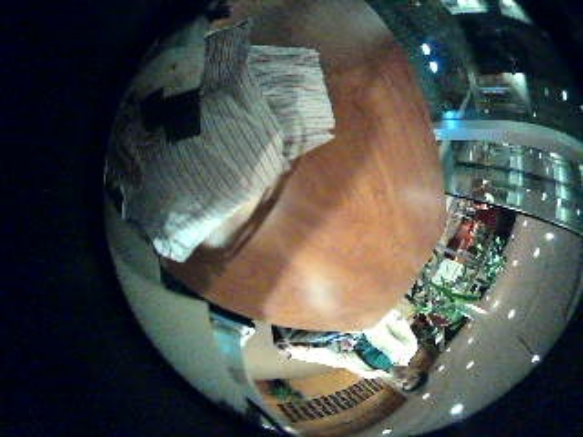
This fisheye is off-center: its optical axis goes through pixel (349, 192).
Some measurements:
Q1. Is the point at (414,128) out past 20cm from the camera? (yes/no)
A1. Yes.

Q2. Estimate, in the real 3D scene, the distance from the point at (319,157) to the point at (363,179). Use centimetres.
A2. Somewhere around 8.5cm.

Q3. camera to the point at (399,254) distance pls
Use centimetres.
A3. Somewhere near 36.0cm.

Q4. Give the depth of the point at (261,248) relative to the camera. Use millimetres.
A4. Roughly 156mm from the viewpoint.

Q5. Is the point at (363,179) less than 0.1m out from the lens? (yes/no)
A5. No.

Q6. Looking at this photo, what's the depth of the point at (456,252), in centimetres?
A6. Around 147.7cm.

